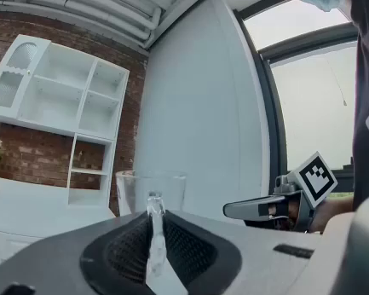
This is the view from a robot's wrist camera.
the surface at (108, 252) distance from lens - 4cm
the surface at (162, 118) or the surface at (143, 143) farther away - the surface at (143, 143)
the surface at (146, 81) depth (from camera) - 143cm
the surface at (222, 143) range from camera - 67cm
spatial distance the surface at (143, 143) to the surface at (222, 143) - 81cm
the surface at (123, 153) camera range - 121cm
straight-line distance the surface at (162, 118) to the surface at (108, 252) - 105cm
